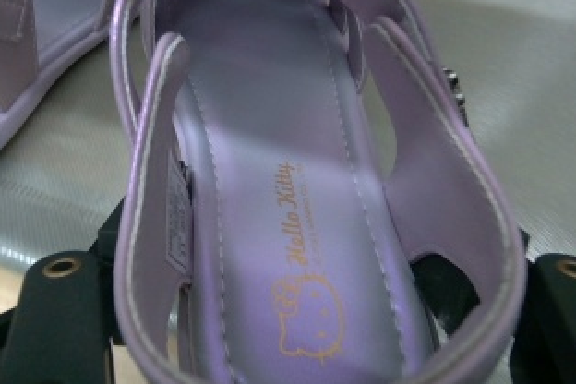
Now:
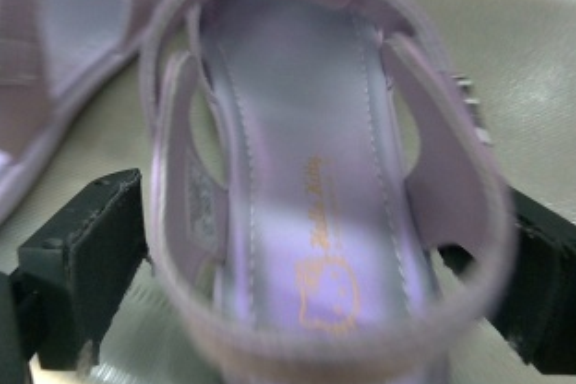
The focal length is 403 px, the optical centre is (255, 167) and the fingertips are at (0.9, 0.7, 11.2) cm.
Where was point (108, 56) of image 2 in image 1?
[85, 32]
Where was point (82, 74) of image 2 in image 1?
[62, 46]
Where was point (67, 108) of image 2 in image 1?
[49, 72]
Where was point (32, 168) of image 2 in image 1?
[15, 120]
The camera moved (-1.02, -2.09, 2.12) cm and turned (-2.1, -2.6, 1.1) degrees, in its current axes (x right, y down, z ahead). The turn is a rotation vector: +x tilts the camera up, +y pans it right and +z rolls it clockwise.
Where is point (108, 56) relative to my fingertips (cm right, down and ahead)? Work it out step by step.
In image 1: (85, 32)
Lens distortion: small
Without the rotation = (85, 32) rotated by (2.1, 2.6, -1.1) degrees = (101, 21)
Disparity in y = 21 - 56 = -35 px
Pixels from centre = 21 - 167 = -146 px
Depth = (focal length * move down - pixels from centre * move ahead) / disparity = (403 * (-2.09) - (-146) * 2.12) / (-35) = (-842.27 - (-309.52)) / (-35) = -532.75 / (-35) = 15.2 cm
Right of the camera = (x - centre x) * depth / focal length = (108 - 255) * 15.2 / 403 = -5.5 cm
Down from the camera = (y - centre y) * depth / focal length = (56 - 167) * 15.2 / 403 = -4.2 cm
Offset = (right, down, depth) - fingertips = (-5.5, -4.2, 15.2) - (0.9, 0.7, 11.2) = (-6.4, -4.9, 4.0) cm
Between the fingers? no
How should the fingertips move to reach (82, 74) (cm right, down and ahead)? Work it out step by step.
In image 1: (62, 46)
Lens distortion: small
Without the rotation = (62, 46) rotated by (2.1, 2.6, -1.1) degrees = (80, 36)
Disparity in y = 36 - 74 = -38 px
Pixels from centre = 36 - 167 = -131 px
Depth = (focal length * move down - pixels from centre * move ahead) / disparity = (403 * (-2.09) - (-131) * 2.12) / (-38) = (-842.27 - (-277.72)) / (-38) = -564.55 / (-38) = 14.9 cm
Right of the camera = (x - centre x) * depth / focal length = (82 - 255) * 14.9 / 403 = -6.4 cm
Down from the camera = (y - centre y) * depth / focal length = (74 - 167) * 14.9 / 403 = -3.4 cm
Offset = (right, down, depth) - fingertips = (-6.4, -3.4, 14.9) - (0.9, 0.7, 11.2) = (-7.3, -4.1, 3.7) cm
Between the fingers? no
